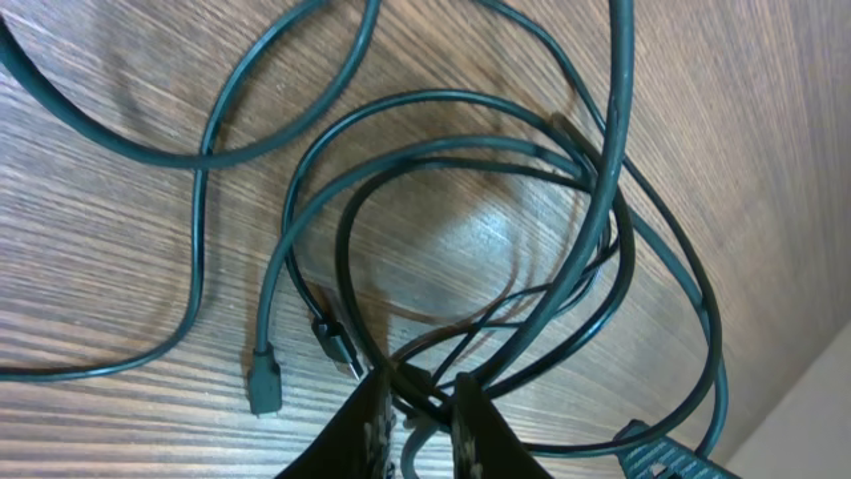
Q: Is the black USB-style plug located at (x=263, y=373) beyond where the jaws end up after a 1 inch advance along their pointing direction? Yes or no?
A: yes
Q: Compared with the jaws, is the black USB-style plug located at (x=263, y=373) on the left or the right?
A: To line up with the black USB-style plug located at (x=263, y=373), the gripper must shift left.
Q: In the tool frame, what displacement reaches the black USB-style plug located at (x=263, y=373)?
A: Measured from the fingertips in the end effector's frame, the black USB-style plug located at (x=263, y=373) lies 2.4 inches to the left, 1.8 inches down and 2.2 inches forward.
